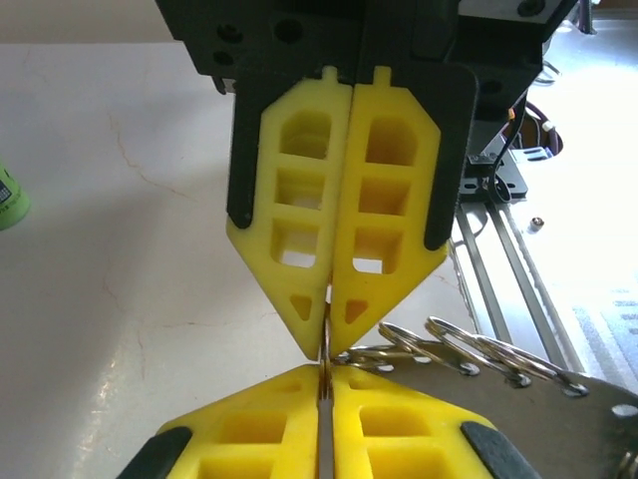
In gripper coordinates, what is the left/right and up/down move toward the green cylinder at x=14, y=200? The gripper should go 25.5 centimeters to the left and 3.8 centimeters down.
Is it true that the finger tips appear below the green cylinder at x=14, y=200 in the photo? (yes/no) Yes.
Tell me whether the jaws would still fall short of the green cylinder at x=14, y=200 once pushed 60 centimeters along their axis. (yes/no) no
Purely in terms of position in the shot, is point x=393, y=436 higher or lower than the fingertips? Point x=393, y=436 is lower in the shot.
